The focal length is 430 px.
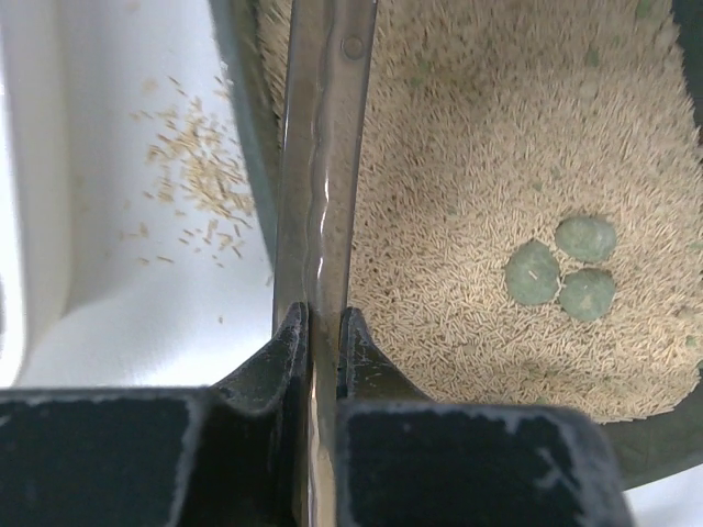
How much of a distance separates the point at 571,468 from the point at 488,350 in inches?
9.22

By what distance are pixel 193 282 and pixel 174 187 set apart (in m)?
0.058

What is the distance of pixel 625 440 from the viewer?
0.256 m

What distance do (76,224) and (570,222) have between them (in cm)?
28.6

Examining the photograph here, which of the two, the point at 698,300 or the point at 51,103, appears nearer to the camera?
the point at 51,103

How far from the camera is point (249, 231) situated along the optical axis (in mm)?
259

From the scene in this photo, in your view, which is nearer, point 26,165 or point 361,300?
point 26,165

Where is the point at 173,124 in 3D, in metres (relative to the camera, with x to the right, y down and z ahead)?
(-0.102, -0.082, 0.246)

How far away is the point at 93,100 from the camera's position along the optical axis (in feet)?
0.790

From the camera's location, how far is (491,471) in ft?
0.116

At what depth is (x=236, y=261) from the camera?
262mm

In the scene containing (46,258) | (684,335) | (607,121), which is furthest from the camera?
(684,335)

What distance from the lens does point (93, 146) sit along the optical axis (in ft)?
0.805

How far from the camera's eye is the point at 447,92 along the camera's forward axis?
24.0 cm

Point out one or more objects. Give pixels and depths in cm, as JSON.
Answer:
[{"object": "lumps", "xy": [587, 294], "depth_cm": 24.5}]

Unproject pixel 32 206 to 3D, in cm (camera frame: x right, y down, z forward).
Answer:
(-13.7, -2.6, 18.3)

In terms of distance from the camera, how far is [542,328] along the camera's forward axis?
255 millimetres
